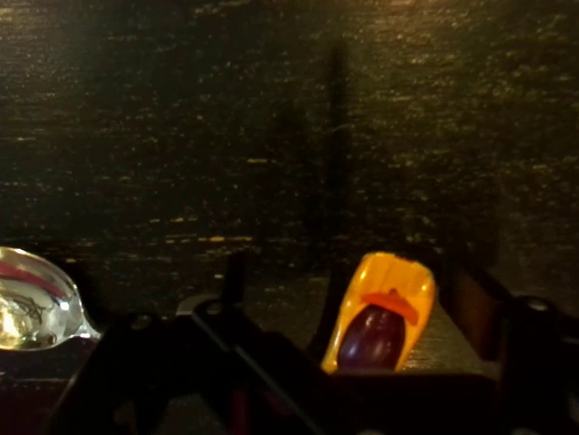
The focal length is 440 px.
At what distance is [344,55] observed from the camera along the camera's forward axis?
0.172 m

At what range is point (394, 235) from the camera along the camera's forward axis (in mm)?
179

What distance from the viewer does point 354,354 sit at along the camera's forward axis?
0.159 metres

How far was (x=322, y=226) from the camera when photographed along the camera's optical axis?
179mm

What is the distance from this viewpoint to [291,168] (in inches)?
6.96

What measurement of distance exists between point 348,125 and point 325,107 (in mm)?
12

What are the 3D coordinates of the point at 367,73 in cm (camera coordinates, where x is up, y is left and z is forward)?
(5.5, -3.0, 17.2)

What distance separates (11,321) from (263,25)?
15.6 centimetres

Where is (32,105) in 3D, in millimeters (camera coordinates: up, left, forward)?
(46, 106, 177)

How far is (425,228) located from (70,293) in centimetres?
14.6

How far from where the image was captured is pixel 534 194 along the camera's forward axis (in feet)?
0.576

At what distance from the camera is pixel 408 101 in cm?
17.3

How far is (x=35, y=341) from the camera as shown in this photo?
0.177 metres

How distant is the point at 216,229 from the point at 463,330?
9.9 cm

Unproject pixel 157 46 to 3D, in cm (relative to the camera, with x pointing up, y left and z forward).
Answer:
(6.8, 5.3, 17.4)

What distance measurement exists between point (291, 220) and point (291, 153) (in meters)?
0.027

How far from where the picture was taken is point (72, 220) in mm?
181

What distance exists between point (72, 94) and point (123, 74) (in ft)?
0.074
